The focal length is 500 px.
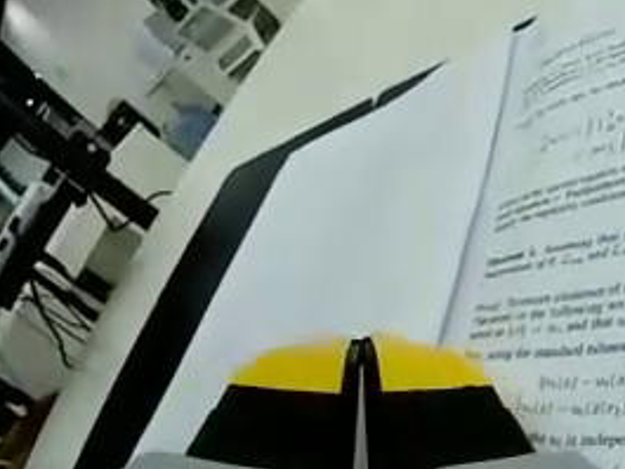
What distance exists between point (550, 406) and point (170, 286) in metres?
0.330

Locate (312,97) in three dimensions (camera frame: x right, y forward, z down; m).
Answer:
(0.000, 0.390, -0.109)

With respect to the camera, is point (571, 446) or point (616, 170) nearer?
point (571, 446)

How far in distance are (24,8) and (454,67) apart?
4795mm

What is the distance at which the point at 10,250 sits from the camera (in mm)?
397

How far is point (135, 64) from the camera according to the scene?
4.044 m

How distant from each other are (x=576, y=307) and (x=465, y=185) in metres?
0.071

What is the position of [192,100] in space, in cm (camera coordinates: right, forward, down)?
(-102.3, 400.0, -109.5)

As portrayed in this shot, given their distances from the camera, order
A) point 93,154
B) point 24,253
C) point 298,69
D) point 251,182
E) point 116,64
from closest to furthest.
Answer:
1. point 251,182
2. point 24,253
3. point 298,69
4. point 93,154
5. point 116,64

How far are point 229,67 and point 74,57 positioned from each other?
69.33 inches

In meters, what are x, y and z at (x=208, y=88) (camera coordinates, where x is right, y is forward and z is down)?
(-0.760, 3.434, -1.029)

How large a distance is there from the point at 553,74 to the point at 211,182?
0.370 meters

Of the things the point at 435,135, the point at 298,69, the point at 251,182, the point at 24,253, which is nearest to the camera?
the point at 435,135

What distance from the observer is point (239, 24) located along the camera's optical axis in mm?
2907

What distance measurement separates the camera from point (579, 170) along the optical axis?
12.4 centimetres

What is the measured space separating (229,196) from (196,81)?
3291 mm

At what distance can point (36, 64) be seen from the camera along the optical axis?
4.218 metres

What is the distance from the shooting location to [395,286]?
0.168m

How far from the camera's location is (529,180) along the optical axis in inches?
5.48

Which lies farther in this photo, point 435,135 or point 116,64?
point 116,64

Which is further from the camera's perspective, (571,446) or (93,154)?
(93,154)

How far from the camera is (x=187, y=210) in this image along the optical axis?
0.486 meters

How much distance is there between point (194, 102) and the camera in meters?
4.021
